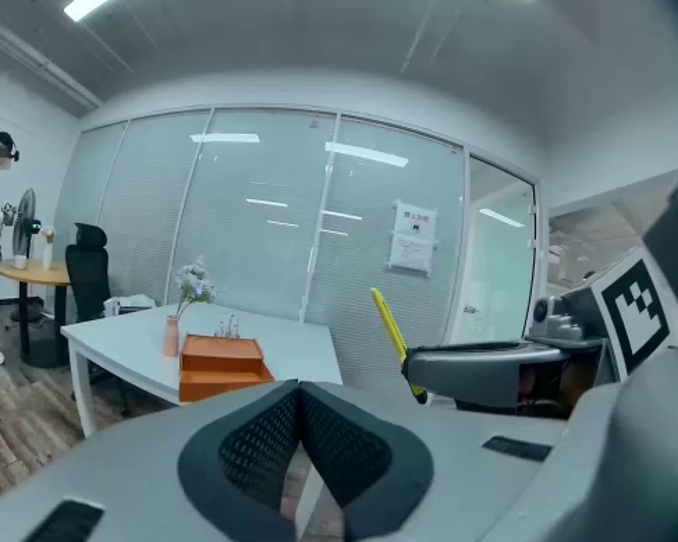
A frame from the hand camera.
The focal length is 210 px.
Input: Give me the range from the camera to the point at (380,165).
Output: 156.2 cm
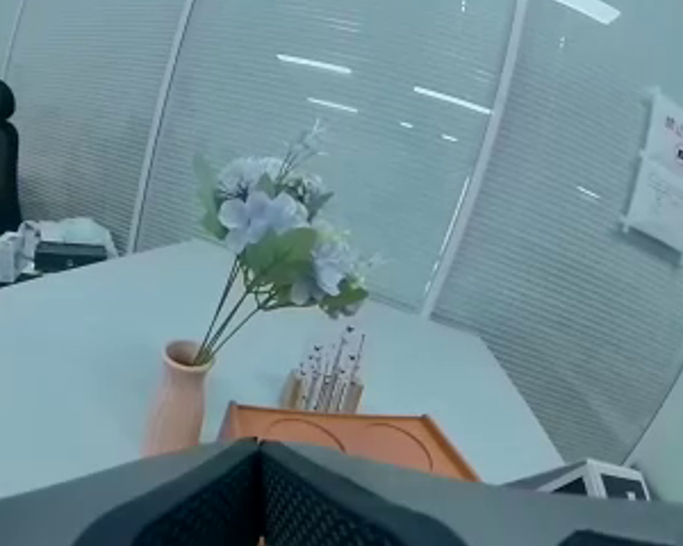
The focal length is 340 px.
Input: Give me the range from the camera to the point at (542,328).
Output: 113.5 cm
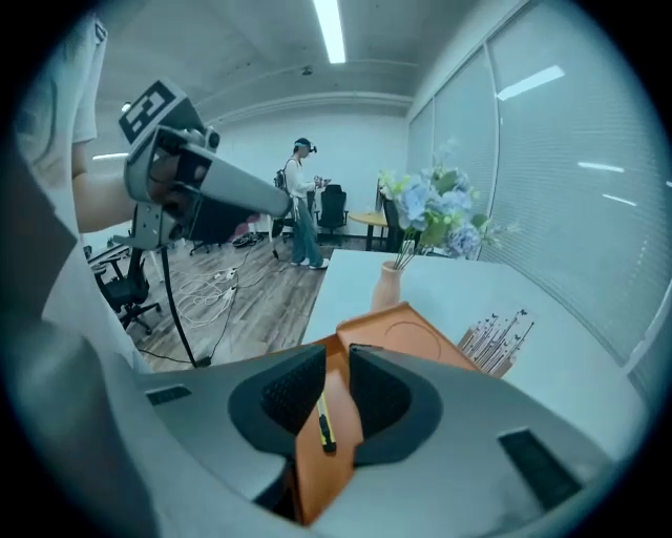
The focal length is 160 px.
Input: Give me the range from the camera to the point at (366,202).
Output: 315.0 cm
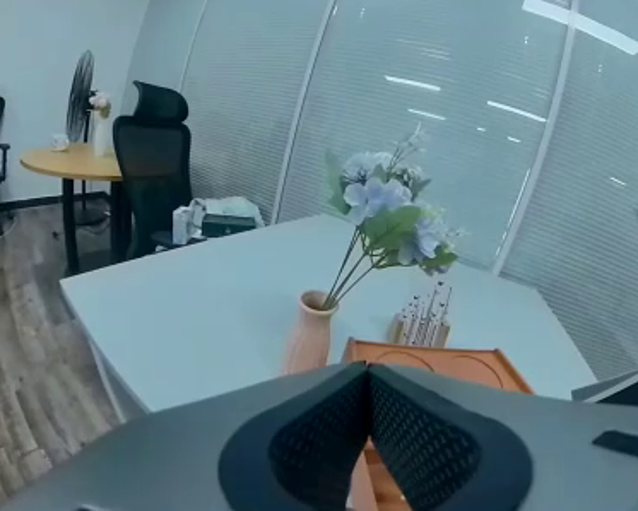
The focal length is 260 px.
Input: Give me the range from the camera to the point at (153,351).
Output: 33.5 cm
